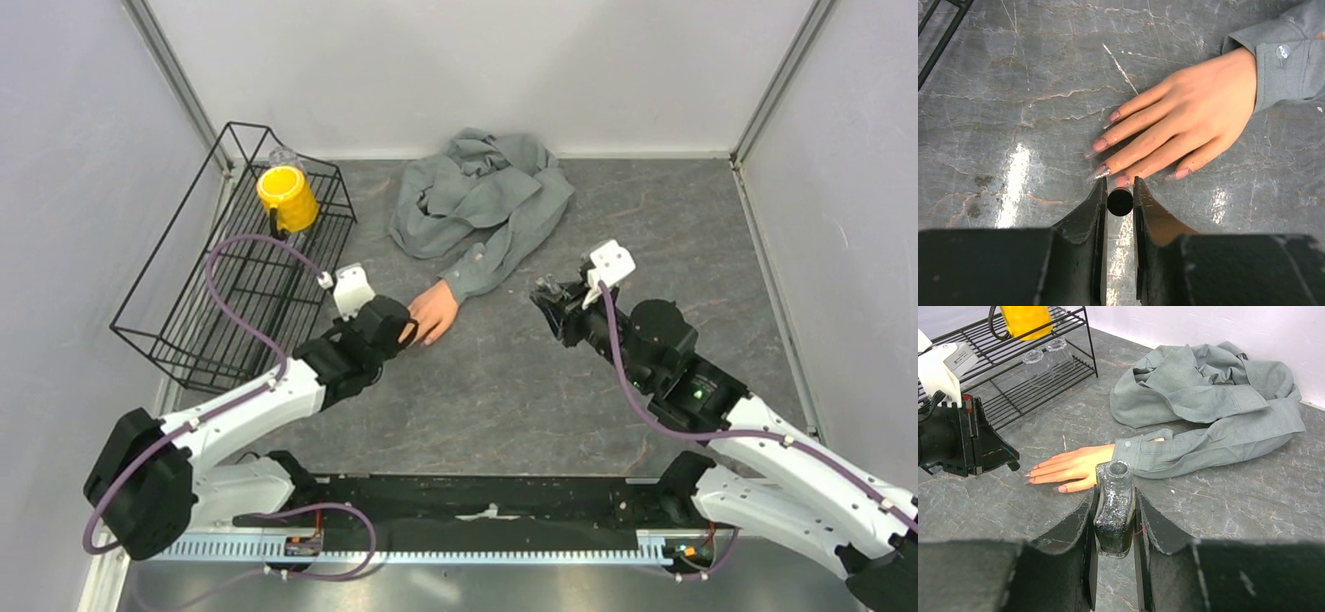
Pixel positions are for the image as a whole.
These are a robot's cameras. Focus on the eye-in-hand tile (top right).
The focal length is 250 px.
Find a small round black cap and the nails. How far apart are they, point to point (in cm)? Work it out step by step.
Small round black cap: pixel (1120, 201), depth ≈ 15.2 cm
Nails: pixel (1100, 144), depth ≈ 21.7 cm
Difference in the image plane ≈ 4.1 cm
Depth difference = 21.7 - 15.2 = 6.5 cm
Total distance = √(difference in the image plane² + depth difference²) = √(4.1² + 6.5²) = 7.7 cm
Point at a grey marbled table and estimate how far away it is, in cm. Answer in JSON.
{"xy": [1014, 95], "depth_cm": 21.4}
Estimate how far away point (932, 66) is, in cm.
19.0
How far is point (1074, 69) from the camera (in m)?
0.23
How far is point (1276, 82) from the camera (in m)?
0.22
